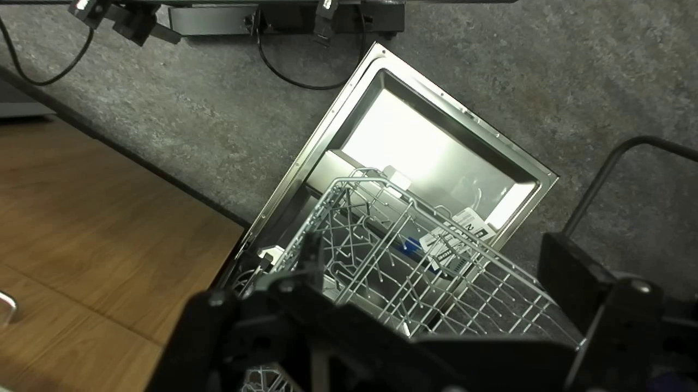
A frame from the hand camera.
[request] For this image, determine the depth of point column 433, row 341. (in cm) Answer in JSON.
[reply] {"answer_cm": 9.6}
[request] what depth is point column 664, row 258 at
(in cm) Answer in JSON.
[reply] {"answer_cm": 141.4}
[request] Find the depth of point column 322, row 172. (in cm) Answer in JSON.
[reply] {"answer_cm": 96.9}
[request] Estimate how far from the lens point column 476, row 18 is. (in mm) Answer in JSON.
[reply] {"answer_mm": 1183}
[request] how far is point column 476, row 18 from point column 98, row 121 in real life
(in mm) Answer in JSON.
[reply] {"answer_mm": 1160}
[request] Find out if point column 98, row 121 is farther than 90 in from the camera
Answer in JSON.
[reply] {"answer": false}
